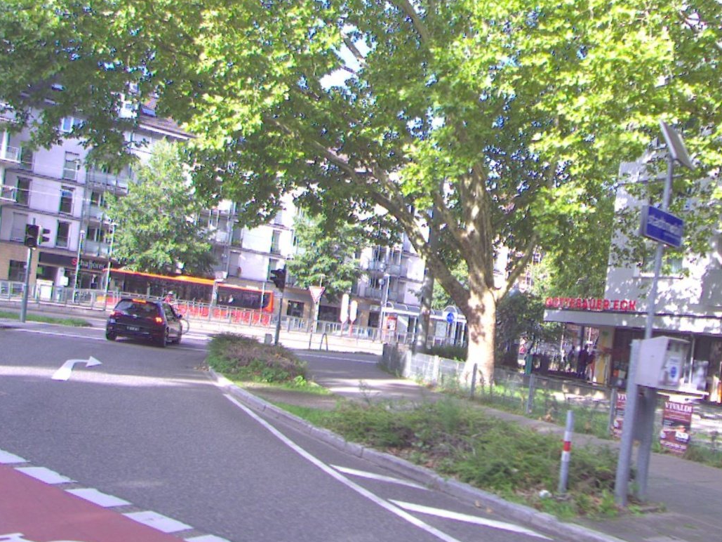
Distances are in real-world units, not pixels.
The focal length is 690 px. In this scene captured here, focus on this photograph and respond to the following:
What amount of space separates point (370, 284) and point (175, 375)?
6026 centimetres

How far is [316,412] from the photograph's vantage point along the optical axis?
36.3 feet

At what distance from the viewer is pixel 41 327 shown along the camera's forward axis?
24091mm

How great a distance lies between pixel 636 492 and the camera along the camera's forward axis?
285 inches

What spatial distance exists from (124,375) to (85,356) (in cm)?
305

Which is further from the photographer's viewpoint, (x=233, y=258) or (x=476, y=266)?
(x=233, y=258)

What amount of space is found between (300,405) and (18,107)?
34.3 feet

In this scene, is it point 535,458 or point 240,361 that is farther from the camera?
point 240,361

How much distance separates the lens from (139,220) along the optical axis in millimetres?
57858

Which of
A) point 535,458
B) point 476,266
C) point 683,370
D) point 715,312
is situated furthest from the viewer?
point 715,312

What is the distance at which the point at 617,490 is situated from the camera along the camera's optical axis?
22.8ft

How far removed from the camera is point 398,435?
28.0ft

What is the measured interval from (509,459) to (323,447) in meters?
2.67

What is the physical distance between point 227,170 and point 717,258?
63.1ft

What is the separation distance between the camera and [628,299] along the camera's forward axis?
29.9 m

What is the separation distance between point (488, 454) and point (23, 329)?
1816cm

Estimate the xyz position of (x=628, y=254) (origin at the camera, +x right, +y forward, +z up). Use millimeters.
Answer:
(10009, 25143, 630)

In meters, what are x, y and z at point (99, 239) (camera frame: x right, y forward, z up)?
(-21.36, 61.18, 2.37)

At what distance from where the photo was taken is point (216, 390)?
1336cm

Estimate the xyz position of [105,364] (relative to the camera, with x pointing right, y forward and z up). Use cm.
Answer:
(-533, 1531, -195)

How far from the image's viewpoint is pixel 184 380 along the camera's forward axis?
46.6 ft

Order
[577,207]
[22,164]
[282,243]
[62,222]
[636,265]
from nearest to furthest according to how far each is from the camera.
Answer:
1. [577,207]
2. [636,265]
3. [22,164]
4. [62,222]
5. [282,243]

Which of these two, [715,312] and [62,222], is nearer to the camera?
[715,312]
